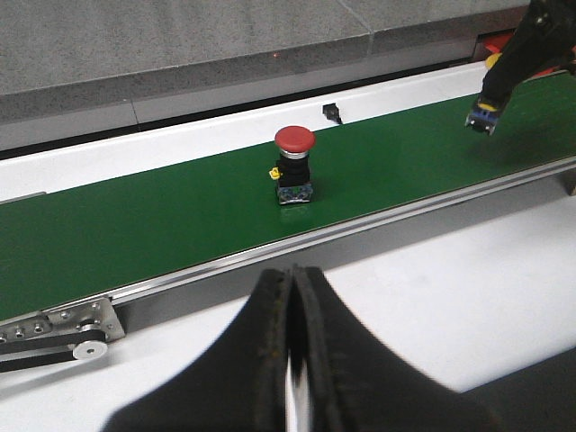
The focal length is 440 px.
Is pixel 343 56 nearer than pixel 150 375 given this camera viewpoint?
No

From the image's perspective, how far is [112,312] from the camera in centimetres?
39.4

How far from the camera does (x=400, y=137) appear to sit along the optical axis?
0.526 meters

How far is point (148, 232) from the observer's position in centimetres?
42.8

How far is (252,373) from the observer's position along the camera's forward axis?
0.226 ft

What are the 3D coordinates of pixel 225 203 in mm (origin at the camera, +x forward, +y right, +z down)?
(454, -65, 8)

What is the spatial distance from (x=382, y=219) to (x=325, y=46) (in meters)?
0.327

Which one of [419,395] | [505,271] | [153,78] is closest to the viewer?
[419,395]

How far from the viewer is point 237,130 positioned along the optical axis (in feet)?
2.160

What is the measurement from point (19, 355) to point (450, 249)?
1.400 ft

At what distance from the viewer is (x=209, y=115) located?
27.19 inches

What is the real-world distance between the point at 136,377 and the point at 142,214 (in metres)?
0.151

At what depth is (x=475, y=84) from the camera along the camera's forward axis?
738 millimetres

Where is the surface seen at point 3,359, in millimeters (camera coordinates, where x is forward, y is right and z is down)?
(364, -234, 134)

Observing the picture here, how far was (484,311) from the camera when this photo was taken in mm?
436

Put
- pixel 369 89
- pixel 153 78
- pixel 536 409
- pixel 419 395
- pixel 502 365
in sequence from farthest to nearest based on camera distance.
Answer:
pixel 369 89, pixel 153 78, pixel 502 365, pixel 536 409, pixel 419 395

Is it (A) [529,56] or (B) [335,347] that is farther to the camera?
(A) [529,56]

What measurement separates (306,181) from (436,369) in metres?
0.207

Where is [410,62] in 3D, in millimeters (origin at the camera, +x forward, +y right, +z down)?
(751, 207, -226)

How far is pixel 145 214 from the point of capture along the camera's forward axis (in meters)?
0.444

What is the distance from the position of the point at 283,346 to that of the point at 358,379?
1.8 cm

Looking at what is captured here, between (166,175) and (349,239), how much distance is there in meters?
0.217

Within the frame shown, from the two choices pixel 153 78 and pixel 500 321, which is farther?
pixel 153 78
